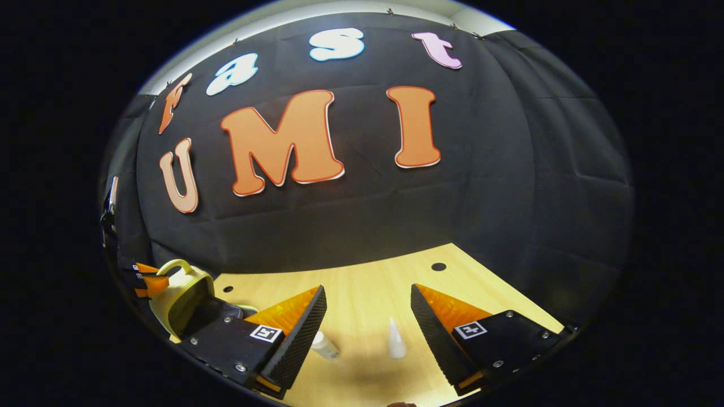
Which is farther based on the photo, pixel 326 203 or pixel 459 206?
pixel 459 206

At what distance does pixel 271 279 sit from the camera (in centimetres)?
59.6

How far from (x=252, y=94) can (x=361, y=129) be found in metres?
0.370

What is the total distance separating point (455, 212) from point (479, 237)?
19.2 centimetres

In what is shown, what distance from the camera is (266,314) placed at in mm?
87

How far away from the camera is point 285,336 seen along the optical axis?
2.62 inches

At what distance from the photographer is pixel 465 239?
70.8 centimetres

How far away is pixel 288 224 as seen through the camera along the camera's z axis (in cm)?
55.2

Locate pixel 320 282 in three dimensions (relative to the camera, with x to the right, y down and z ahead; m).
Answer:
(-0.146, 0.290, 0.573)

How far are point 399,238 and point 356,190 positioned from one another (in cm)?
25.9

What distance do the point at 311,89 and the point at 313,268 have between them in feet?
2.250

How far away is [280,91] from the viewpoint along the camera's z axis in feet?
1.254

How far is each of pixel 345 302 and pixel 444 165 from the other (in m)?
0.583

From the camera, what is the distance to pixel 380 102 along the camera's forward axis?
1.475 feet

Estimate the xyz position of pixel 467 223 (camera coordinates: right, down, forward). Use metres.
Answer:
(0.438, 0.071, 0.675)

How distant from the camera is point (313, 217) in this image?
0.556 meters

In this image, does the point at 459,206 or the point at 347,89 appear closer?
the point at 347,89

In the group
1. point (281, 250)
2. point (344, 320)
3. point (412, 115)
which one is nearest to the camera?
point (344, 320)

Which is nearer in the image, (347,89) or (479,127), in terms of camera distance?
(347,89)

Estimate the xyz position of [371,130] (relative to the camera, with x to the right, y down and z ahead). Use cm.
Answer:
(2.5, -25.5, 47.8)

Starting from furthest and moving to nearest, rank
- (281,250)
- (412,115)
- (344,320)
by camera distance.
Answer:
(281,250), (412,115), (344,320)

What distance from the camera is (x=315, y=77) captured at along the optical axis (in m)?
0.385

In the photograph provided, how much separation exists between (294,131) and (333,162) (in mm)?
154
